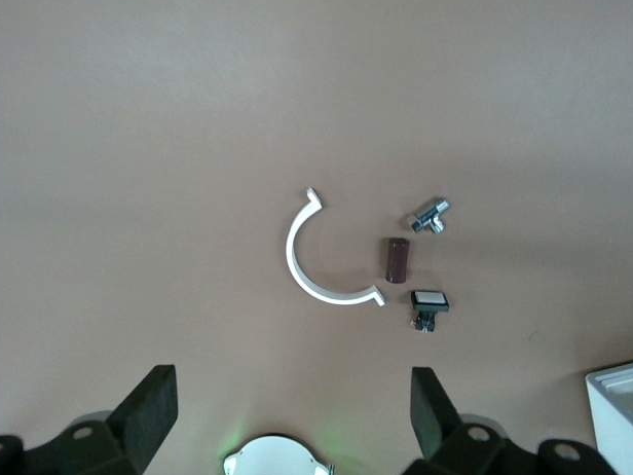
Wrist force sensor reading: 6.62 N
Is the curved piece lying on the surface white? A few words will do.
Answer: Yes, it's white.
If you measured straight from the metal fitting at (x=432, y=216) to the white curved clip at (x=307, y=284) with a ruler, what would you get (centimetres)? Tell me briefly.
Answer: ~20.1 cm
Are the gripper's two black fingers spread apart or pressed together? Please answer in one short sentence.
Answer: The two black fingers are spread apart.
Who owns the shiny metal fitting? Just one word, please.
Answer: Unknown
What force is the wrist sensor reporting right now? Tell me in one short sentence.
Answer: The wrist force sensor reads 6.62 N.
